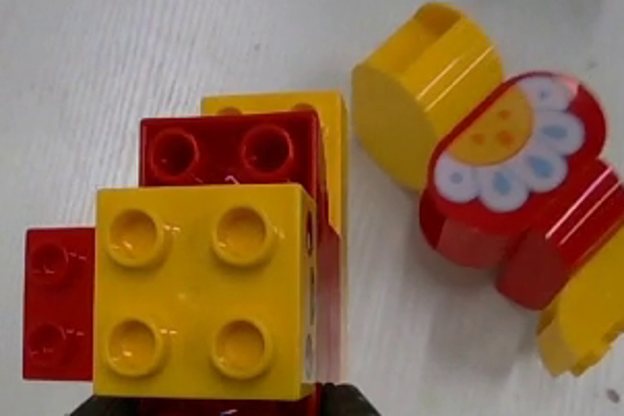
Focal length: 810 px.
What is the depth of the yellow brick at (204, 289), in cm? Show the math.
True size ≈ 3.0 cm
Opposite edges: (204, 187), (204, 398)
Apparent size = 398 − 187 = 211 px
Distance from the camera = focal length × true size / apparent size = 810 × 3.0 / 211 = 11.5 cm
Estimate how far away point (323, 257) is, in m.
0.141
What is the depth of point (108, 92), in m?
0.298
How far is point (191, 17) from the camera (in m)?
0.303
